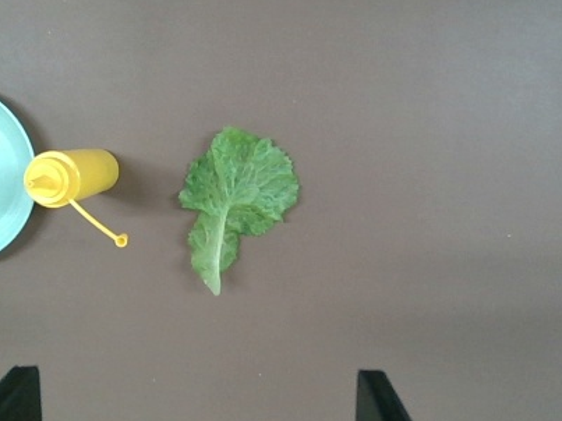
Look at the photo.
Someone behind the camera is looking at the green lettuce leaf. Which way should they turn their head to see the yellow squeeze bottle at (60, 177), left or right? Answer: Left.
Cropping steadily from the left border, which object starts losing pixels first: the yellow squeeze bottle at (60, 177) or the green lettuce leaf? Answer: The yellow squeeze bottle.
